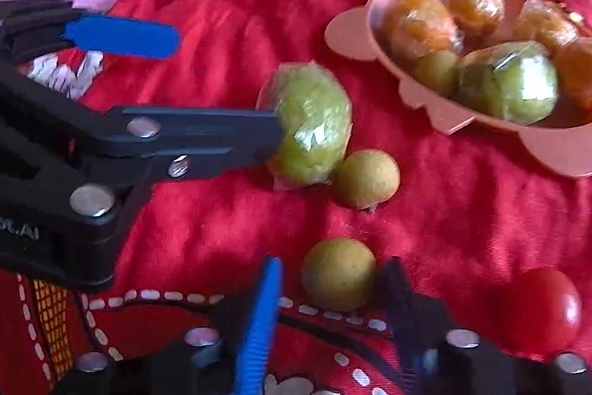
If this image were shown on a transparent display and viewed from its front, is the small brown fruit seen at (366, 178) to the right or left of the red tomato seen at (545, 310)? Left.
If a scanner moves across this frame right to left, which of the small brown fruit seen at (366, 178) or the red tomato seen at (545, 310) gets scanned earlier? The red tomato.
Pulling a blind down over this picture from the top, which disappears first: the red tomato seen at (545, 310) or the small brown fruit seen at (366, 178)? The small brown fruit.
